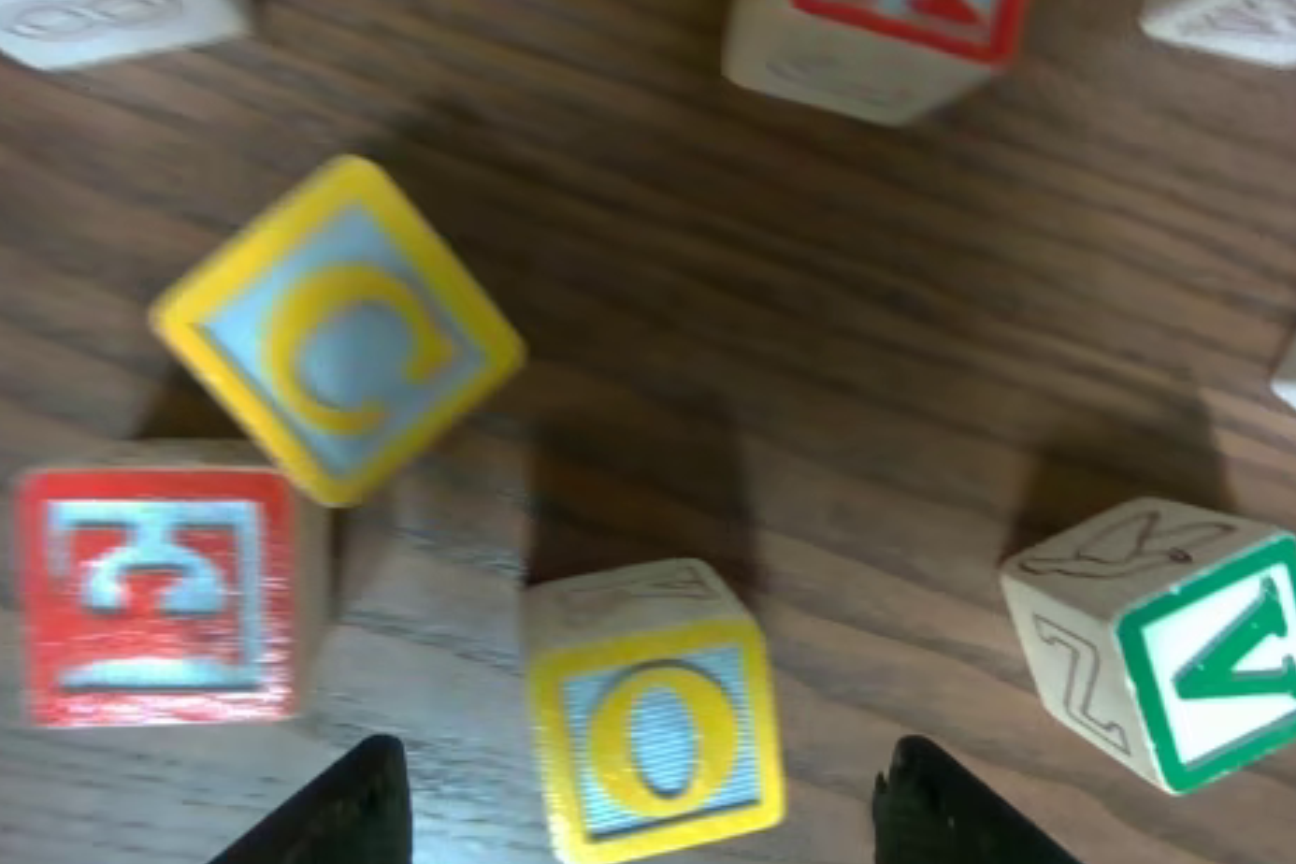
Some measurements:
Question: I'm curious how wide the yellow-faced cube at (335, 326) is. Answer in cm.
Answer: about 3.0 cm

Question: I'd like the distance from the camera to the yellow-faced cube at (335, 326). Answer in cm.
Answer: about 10.1 cm

